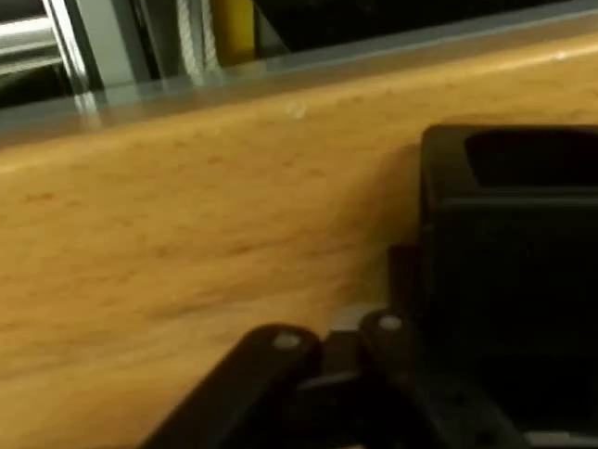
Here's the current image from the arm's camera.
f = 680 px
**Question:** As seen in the photo, which lies farther from the camera: point [406, 141] or point [241, 5]?
**Answer:** point [241, 5]

**Question:** Is point [52, 121] further away from the camera than point [225, 36]?
**Answer:** no

**Question:** How distant is point [216, 295] from point [202, 42]? Say it as you would aloud.
**Answer:** fourteen centimetres

**Question:** Taking 40 centimetres as the threshold, is point [337, 48] beyond it from the camera?
**Answer:** no

**Question:** Figure out whether point [202, 42] or point [216, 295] is nearer the camera.
**Answer:** point [216, 295]

**Question:** From point [225, 36], how far is point [52, 121]? Say it as you would aloud.
**Answer:** eleven centimetres

